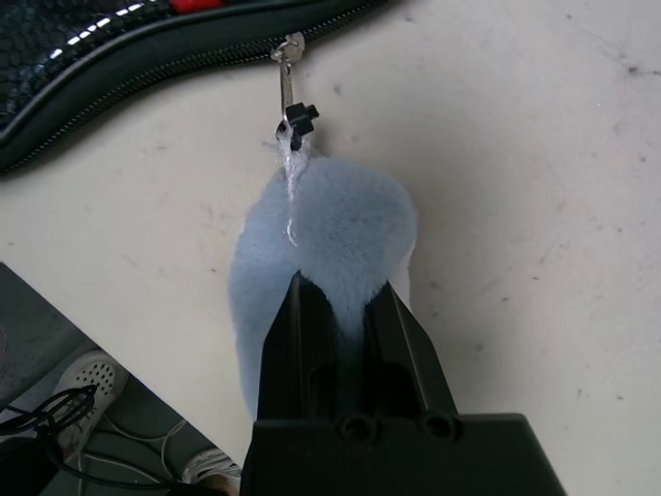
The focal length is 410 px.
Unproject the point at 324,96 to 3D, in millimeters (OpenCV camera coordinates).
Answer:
(0, -61, 164)

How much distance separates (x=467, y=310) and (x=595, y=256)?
6.3 cm

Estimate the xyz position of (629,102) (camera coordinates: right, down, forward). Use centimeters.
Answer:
(12.9, -6.2, 17.1)

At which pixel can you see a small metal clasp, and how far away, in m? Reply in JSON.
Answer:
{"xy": [288, 87], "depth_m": 0.156}

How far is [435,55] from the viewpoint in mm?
163

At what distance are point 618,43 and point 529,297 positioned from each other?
11.1cm

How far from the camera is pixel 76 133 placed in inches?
6.46

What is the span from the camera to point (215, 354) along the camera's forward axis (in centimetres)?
18.8

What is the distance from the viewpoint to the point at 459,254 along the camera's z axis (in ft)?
0.60

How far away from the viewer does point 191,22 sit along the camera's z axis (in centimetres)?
14.5

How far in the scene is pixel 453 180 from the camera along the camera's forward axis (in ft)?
0.57

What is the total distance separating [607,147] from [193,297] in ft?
0.63

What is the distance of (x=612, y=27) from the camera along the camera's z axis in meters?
0.16

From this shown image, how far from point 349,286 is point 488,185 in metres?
0.10

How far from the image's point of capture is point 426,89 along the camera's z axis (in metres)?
0.17
